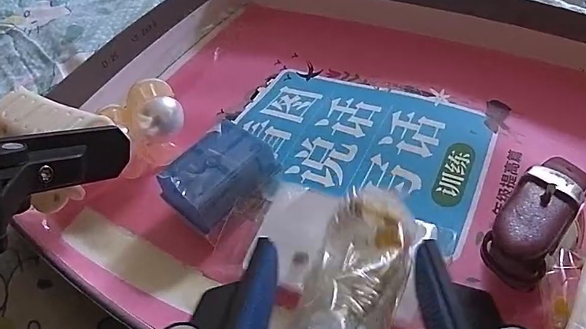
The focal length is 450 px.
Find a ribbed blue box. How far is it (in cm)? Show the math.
Position in the image: (220, 177)
Edge pixels: (176, 210), (258, 137)
Size in pixels = √((258 - 176)² + (210 - 137)²) = 110 px
True size ≈ 4.4 cm
Distance = focal length · true size / size in pixels = 450 · 4.4 / 110 = 18.0 cm
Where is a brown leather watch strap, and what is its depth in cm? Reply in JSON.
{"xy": [539, 217], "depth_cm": 9.3}
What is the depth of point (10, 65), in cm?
30.5
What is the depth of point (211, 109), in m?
0.232
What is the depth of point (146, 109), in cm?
18.8
